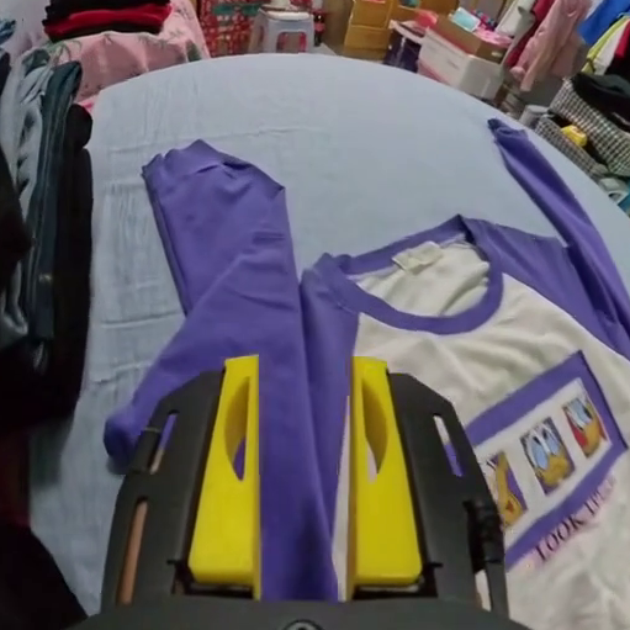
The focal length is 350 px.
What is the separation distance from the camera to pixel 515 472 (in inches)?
9.94

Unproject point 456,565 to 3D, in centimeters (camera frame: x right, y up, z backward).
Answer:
(3.0, -4.9, -5.5)

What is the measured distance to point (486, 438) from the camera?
0.26m

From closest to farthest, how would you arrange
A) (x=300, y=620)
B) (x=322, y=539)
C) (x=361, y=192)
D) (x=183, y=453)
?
(x=300, y=620), (x=183, y=453), (x=322, y=539), (x=361, y=192)

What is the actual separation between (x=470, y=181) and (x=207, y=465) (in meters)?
0.50

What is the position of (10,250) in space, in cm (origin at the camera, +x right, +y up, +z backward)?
(-17.9, 4.6, -15.8)

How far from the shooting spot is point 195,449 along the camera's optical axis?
0.08m

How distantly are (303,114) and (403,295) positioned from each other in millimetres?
330

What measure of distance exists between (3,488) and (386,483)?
29.8 centimetres

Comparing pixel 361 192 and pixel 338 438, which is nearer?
pixel 338 438

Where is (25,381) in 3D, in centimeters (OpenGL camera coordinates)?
(-18.6, -3.6, -17.2)

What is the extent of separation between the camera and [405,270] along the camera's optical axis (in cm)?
33.7

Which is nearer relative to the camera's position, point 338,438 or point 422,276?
point 338,438

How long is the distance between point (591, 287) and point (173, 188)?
0.53m

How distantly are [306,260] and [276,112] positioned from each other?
11.19 inches

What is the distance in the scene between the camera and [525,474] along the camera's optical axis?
253 millimetres

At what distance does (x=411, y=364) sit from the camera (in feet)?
0.92

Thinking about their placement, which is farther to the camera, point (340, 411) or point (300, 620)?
point (340, 411)

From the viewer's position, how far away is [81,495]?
7.70 inches

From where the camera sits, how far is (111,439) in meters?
0.20

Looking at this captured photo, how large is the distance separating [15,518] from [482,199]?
24.13 inches

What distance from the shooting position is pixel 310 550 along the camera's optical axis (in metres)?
0.20

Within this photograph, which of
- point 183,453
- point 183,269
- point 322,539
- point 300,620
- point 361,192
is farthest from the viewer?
point 361,192
